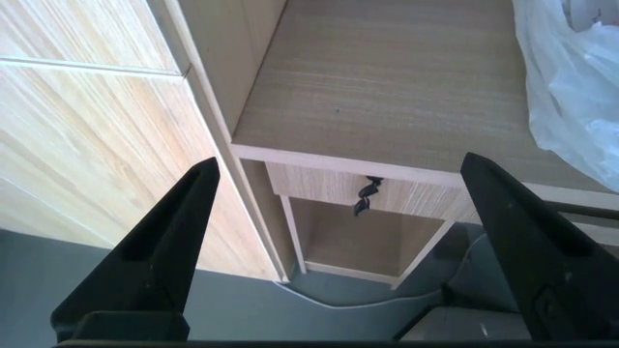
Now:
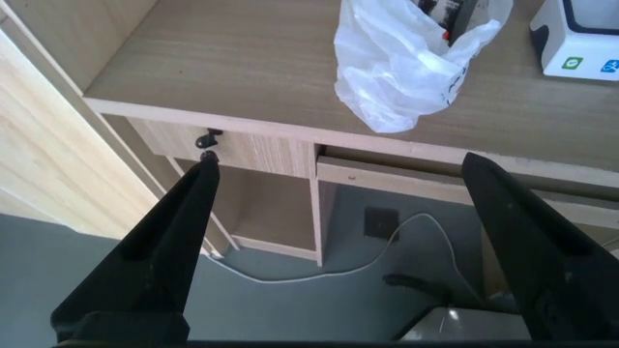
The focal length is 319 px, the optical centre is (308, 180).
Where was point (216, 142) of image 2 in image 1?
[377, 190]
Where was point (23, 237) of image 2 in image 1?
[71, 261]
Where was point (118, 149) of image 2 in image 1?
[243, 192]
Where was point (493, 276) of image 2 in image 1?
hidden
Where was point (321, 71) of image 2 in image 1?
[499, 110]
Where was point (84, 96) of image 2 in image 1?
[233, 142]
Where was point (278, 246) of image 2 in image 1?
[353, 271]
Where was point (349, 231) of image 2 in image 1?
hidden
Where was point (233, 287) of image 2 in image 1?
[304, 314]
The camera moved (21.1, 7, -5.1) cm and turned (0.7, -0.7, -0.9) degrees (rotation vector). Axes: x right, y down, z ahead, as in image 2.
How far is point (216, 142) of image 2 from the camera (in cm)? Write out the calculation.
Match in image 1: (377, 190)
Lens distortion: small
With the camera's turn undone = (377, 190) rotated by (-0.7, 0.7, 0.9) degrees = (381, 195)
Disparity in x = 381 − 216 = 165 px
Pixels from centre = 381 − 308 = 73 px
Depth = (focal length × move right − pixels from centre × move ahead) / disparity = (319 × 21.1 − 73 × (-5.1)) / 165 = (6730.9 − (-372.3)) / 165 = 7103.2 / 165 = 43.0 cm
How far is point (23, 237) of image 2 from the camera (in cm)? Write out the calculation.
Match in image 1: (71, 261)
Lens distortion: small
With the camera's turn undone = (71, 261) rotated by (-0.7, 0.7, 0.9) degrees = (75, 261)
Disparity in x = 75 − 23 = 52 px
Pixels from centre = 75 − 308 = -233 px
Depth = (focal length × move right − pixels from centre × move ahead) / disparity = (319 × 21.1 − (-233) × (-5.1)) / 52 = (6730.9 − 1188.3) / 52 = 5542.6 / 52 = 106.6 cm
